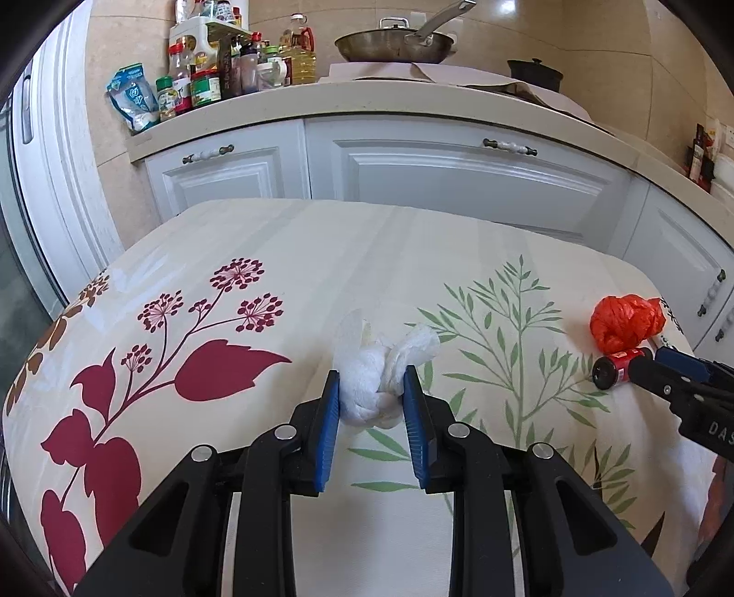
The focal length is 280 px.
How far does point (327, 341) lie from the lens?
18.6cm

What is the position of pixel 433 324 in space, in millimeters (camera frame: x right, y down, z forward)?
(44, 11, 197)

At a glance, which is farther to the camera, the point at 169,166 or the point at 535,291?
the point at 169,166

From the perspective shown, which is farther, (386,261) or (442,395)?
(386,261)

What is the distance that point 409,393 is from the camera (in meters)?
0.098

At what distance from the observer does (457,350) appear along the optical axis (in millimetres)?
179

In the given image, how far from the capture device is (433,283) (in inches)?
9.12

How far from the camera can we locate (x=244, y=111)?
38.2cm

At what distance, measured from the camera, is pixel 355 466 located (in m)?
0.124

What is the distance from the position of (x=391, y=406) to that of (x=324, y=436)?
39 mm

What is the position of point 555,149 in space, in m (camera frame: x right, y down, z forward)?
(0.390, -0.337, 0.429)

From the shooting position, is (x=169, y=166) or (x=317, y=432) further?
(x=169, y=166)

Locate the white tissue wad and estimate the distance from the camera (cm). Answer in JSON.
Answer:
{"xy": [372, 381], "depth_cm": 10.9}

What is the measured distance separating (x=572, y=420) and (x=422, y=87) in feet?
1.667

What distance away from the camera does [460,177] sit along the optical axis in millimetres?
499

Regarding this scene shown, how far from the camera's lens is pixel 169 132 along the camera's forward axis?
37.7cm

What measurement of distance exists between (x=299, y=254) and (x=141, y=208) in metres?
0.548

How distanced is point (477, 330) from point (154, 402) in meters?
0.235
